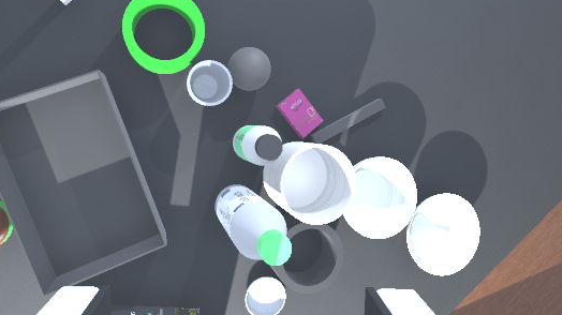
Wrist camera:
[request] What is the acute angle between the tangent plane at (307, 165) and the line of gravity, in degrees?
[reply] 90
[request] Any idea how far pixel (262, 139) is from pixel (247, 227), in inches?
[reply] 4.1
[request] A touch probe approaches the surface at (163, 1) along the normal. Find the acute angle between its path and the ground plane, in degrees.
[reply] 2
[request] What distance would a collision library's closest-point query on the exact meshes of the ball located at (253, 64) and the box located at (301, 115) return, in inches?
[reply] 1.5
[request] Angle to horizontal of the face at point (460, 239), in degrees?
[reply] 44
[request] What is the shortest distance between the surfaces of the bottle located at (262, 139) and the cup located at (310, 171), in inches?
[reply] 0.3
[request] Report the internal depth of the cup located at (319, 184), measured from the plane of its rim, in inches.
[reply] 3.0
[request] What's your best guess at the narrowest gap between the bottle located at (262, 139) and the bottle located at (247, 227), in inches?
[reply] 1.4
